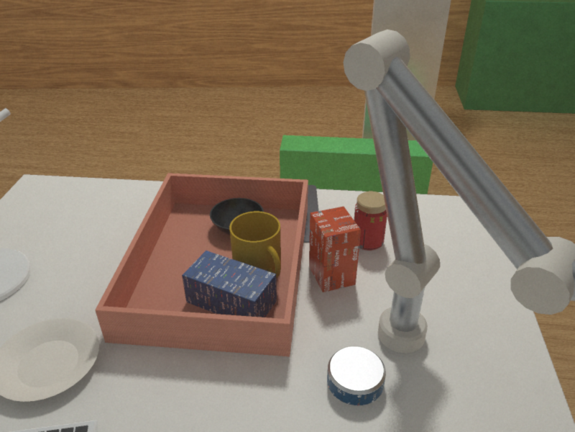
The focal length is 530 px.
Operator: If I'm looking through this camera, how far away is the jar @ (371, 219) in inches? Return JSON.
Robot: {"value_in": 39.3}
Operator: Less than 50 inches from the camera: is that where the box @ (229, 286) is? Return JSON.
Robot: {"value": true}
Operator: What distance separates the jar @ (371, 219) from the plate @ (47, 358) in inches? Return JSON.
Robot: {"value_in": 23.5}
